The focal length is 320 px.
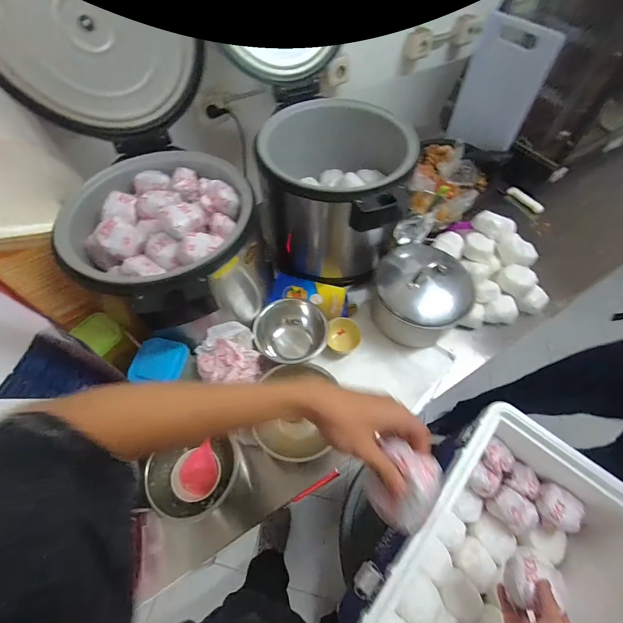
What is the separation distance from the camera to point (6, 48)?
50.5 cm

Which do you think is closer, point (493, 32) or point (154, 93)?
point (154, 93)

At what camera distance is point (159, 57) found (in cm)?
58.5

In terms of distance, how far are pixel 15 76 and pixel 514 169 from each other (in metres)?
1.22

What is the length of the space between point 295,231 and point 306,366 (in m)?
0.34

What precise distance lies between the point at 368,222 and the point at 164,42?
0.49 meters

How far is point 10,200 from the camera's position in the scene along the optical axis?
685 mm

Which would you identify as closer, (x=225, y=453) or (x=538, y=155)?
(x=225, y=453)

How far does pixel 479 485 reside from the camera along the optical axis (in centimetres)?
64.4

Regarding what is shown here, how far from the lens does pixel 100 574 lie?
220 mm

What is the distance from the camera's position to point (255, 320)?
75.0cm

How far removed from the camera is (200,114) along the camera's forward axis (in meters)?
0.93

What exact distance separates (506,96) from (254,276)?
3.101 feet

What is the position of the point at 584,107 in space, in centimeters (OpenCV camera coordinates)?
(70.8, -52.9, 82.3)

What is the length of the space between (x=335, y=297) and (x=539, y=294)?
20.04 inches

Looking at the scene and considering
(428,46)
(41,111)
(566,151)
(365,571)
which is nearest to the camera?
(365,571)

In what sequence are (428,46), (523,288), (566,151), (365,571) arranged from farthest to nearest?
1. (428,46)
2. (566,151)
3. (523,288)
4. (365,571)

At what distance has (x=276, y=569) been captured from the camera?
1028 mm

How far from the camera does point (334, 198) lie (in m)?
0.67

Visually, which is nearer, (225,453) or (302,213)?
(225,453)

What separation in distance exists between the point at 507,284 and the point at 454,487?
526 millimetres

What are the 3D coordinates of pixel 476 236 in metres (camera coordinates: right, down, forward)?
(0.430, -0.197, 0.834)

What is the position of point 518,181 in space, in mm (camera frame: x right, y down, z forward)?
(658, -412, 1010)
